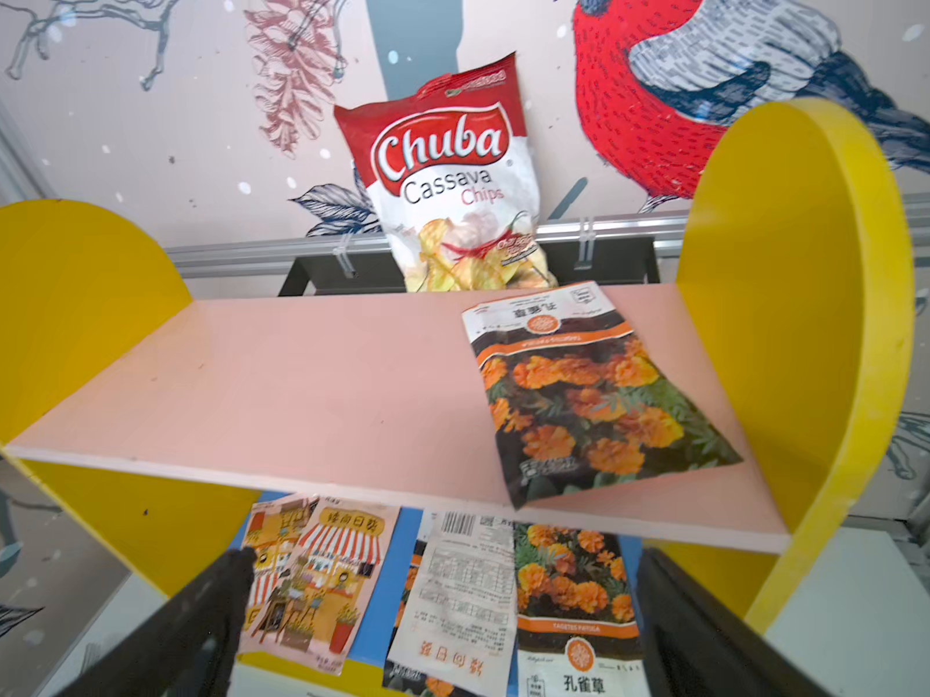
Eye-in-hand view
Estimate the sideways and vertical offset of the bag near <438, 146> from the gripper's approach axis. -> 0.1 in left / 3.1 in up.
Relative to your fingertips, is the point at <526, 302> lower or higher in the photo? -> Higher.
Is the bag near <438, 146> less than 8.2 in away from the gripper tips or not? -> Nope.
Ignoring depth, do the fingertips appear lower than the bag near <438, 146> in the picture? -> Yep.
